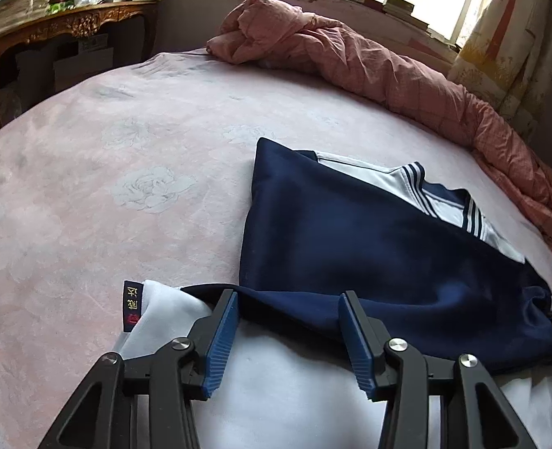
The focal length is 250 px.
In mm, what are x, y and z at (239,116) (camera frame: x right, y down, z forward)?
(-56, -161, 352)

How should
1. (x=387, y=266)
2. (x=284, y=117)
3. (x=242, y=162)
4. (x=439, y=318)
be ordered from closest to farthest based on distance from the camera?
(x=439, y=318), (x=387, y=266), (x=242, y=162), (x=284, y=117)

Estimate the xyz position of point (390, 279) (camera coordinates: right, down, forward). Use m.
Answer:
(0.090, 0.044, 0.182)

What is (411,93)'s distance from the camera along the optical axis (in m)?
0.621

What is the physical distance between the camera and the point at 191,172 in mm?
237

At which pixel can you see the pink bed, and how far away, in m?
(104, 161), 0.217 m

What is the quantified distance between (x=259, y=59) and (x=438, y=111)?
1.926 feet

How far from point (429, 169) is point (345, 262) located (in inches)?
14.64

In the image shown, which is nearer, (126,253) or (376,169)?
(126,253)

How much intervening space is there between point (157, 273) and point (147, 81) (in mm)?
452

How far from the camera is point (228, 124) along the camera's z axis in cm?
32.7

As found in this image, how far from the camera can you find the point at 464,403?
0.134 ft

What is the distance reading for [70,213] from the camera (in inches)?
6.42

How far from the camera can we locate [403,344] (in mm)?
70

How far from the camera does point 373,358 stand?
67 mm

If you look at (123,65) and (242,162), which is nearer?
(242,162)

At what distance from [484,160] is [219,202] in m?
0.882

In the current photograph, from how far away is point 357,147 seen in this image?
38.0 centimetres
